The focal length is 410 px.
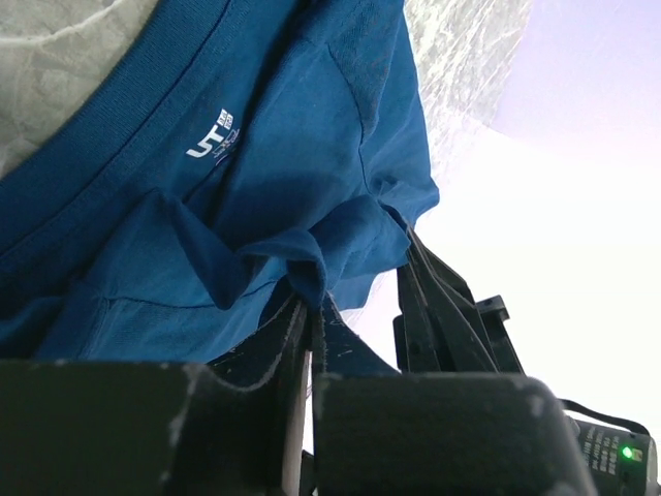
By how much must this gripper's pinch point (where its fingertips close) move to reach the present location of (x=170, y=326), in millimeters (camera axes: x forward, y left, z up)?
(42, 69, -18)

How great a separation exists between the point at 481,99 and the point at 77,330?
0.610 metres

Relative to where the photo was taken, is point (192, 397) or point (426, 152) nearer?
point (192, 397)

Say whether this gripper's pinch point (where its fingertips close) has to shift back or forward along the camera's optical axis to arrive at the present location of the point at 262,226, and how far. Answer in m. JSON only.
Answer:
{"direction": "forward", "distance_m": 0.061}

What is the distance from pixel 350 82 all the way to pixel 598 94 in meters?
0.578

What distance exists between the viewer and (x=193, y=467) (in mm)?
35

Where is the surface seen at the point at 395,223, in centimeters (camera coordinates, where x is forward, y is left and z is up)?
(23.2, -3.8, 1.5)

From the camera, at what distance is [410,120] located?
1.018 feet

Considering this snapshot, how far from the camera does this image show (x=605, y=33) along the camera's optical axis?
1.580ft

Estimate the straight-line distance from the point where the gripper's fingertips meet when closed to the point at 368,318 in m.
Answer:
0.805

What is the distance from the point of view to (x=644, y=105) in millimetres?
554

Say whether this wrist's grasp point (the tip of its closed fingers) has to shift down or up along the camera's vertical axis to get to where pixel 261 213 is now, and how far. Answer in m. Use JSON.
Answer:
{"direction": "up", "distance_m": 0.036}

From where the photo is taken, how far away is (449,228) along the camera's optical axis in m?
0.912

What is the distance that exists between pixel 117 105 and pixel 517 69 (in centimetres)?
69.8

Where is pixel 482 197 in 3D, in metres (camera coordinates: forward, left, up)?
(0.901, -0.344, 0.118)

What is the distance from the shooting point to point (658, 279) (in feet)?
2.638

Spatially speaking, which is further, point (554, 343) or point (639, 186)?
point (554, 343)

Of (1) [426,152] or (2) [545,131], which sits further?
(2) [545,131]

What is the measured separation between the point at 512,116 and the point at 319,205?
2.325ft

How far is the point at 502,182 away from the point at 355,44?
0.818m

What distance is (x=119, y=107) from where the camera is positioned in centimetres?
11.4

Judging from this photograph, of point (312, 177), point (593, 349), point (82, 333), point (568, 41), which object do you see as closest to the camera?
point (82, 333)

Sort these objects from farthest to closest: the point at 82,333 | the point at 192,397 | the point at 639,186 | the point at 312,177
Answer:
the point at 639,186 > the point at 312,177 > the point at 82,333 > the point at 192,397

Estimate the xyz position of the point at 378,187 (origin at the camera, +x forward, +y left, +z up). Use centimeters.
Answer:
(34.7, -4.2, 5.4)

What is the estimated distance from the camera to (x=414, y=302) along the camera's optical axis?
0.242m

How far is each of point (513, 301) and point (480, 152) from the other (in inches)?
13.31

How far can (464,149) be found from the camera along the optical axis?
0.744m
